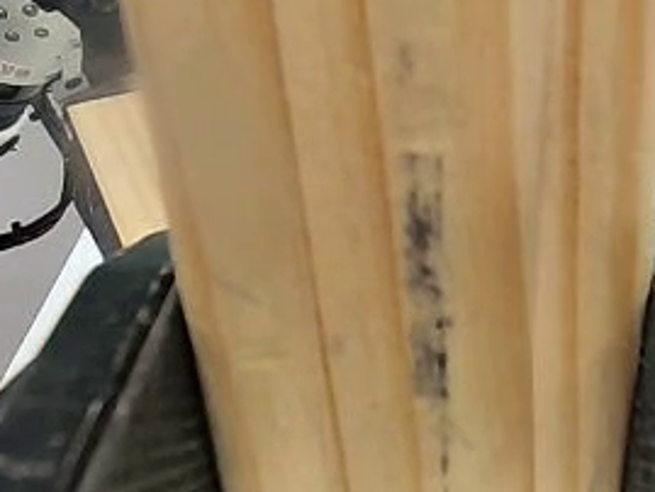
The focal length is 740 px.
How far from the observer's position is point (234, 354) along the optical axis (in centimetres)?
6.9

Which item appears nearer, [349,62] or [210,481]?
[349,62]

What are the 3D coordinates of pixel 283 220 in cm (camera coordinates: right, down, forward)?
(-0.4, -0.2, 6.2)

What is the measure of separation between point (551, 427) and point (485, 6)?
40 millimetres

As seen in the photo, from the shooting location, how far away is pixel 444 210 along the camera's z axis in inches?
2.37

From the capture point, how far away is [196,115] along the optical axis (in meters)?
0.06

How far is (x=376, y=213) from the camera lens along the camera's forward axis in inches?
2.40

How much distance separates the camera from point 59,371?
0.07 m

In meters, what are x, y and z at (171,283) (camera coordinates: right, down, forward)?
(-0.015, 0.003, 0.073)

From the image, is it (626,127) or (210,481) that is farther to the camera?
(210,481)

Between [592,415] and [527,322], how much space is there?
0.01 meters

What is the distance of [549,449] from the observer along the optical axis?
0.232ft

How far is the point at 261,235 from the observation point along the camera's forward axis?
0.207 feet

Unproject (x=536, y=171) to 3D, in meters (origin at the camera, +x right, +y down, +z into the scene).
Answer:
(0.017, -0.006, 0.059)

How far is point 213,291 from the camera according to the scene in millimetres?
67

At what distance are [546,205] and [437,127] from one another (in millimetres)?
12

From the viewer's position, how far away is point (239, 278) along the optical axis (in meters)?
0.07

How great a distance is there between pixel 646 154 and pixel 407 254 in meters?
0.02
